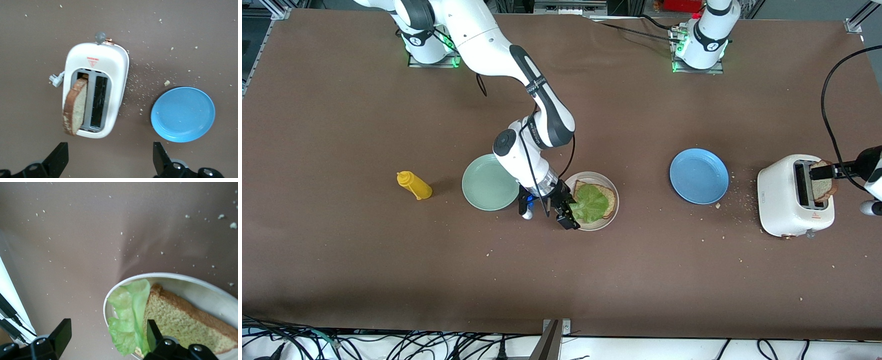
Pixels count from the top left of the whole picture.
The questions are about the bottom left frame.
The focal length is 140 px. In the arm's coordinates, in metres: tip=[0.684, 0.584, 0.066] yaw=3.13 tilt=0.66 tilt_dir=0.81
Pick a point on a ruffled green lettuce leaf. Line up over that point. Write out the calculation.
Ruffled green lettuce leaf: at (128, 323)
Where the gripper would land: (119, 310)
Error right in the image ≈ 0.014 m
Error up in the image ≈ -0.013 m
Image right, in the arm's axes = (cos(yaw), sin(yaw)) = (cos(3.13), sin(3.13)) = (-1.000, 0.012)
Image up, in the arm's axes = (-sin(yaw), cos(yaw)) = (-0.012, -1.000)
Move = error right * image right + error up * image up = 0.014 * (-1.000, 0.012) + (-0.013) * (-0.012, -1.000) = (-0.014, 0.013) m
Goal = tip + move = (0.684, 0.584) + (-0.014, 0.013) = (0.670, 0.597) m
Distance to move = sqrt((-0.014)^2 + 0.013^2) = 0.019 m
Lined up before moving (within 0.02 m)? 0.019 < 0.02, so yes
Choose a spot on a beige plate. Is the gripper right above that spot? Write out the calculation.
Beige plate: at (193, 287)
Where the gripper would land: (119, 310)
Error right in the image ≈ 0.074 m
Error up in the image ≈ 0.040 m
Image right, in the arm's axes = (cos(yaw), sin(yaw)) = (cos(3.13), sin(3.13)) = (-1.000, 0.012)
Image up, in the arm's axes = (-sin(yaw), cos(yaw)) = (-0.012, -1.000)
Move = error right * image right + error up * image up = 0.074 * (-1.000, 0.012) + 0.040 * (-0.012, -1.000) = (-0.074, -0.039) m
Goal = tip + move = (0.684, 0.584) + (-0.074, -0.039) = (0.610, 0.545) m
Distance to move = sqrt((-0.074)^2 + (-0.039)^2) = 0.084 m
Lined up (within 0.02 m)? 0.084 >= 0.02, so no
